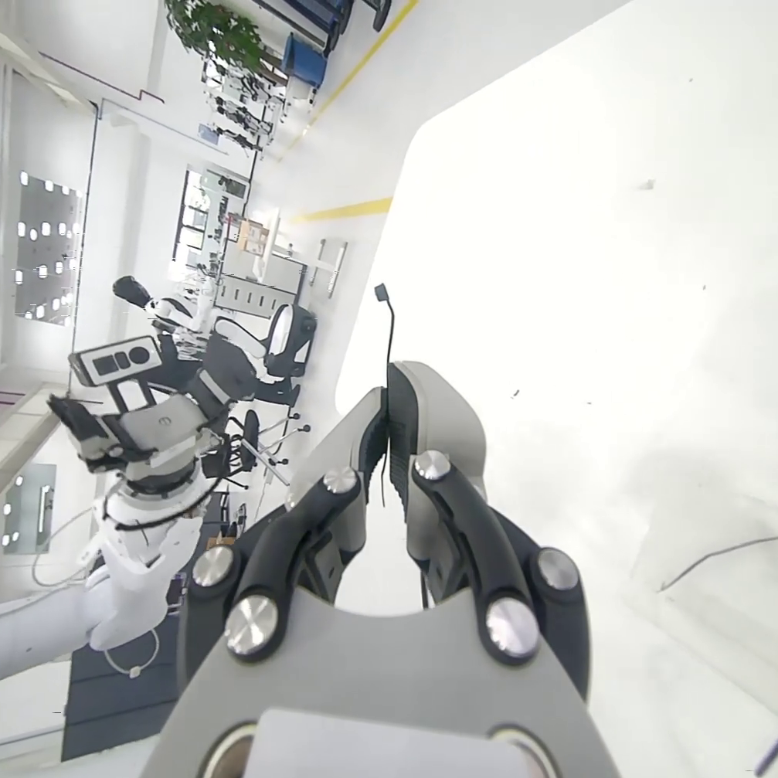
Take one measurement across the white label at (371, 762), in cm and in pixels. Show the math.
Real size ≈ 3.5 cm
Opposite edges: (249, 762), (524, 762)
Size in the image = 524 - 249 = 275 px
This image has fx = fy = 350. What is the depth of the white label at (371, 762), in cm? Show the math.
Depth = focal length · real size / size in the image = 350 · 3.5 / 275 = 4.5 cm
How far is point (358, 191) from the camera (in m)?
2.778
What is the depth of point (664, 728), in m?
0.218
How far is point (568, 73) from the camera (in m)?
0.366
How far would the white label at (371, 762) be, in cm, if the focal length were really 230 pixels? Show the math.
Depth = focal length · real size / size in the image = 230 · 3.5 / 275 = 2.9 cm
